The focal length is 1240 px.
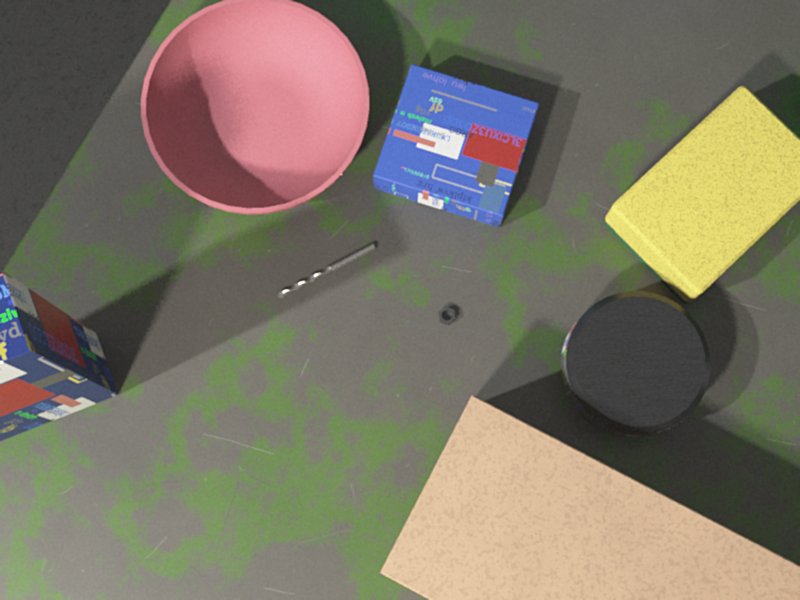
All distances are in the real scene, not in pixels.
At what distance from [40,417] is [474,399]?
257 mm

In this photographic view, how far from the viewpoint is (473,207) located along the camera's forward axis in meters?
0.75

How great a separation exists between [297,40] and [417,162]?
0.372 ft

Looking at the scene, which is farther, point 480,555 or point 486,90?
point 486,90

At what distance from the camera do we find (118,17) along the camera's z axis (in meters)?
1.63

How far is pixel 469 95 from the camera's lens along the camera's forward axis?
76.6 centimetres

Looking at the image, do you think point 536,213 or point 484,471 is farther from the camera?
point 536,213

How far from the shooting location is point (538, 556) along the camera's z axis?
67.2cm

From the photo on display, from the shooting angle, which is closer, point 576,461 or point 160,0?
point 576,461

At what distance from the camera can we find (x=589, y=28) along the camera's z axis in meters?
0.80

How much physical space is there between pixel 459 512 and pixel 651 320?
16.5 centimetres

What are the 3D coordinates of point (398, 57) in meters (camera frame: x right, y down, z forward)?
(-0.001, -0.156, 0.800)

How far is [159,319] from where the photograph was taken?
76.9cm

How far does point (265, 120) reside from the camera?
2.586ft

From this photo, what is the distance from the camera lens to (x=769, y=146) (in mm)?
750

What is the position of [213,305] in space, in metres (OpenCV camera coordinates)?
(-0.115, 0.003, 0.770)

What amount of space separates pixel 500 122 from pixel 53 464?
342 millimetres

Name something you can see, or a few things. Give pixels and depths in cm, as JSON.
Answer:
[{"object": "box", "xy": [455, 145], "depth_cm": 76.0}, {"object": "bowl", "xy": [255, 105], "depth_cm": 79.0}]
